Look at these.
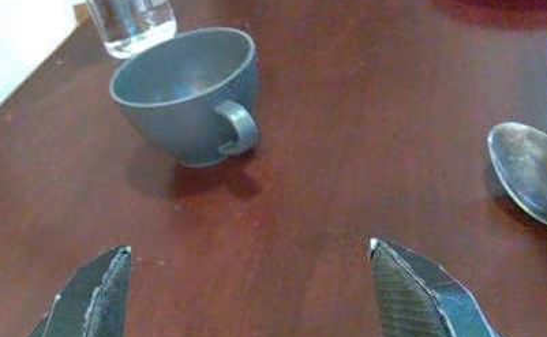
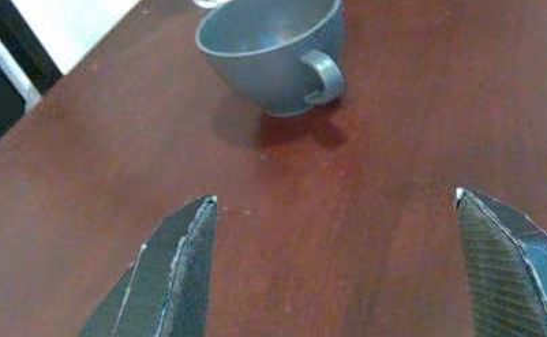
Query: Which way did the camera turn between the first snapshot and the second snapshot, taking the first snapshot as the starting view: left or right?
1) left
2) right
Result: 1
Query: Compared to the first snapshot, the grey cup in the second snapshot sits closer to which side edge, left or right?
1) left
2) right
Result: 2
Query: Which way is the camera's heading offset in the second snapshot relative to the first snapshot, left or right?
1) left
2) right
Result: 1
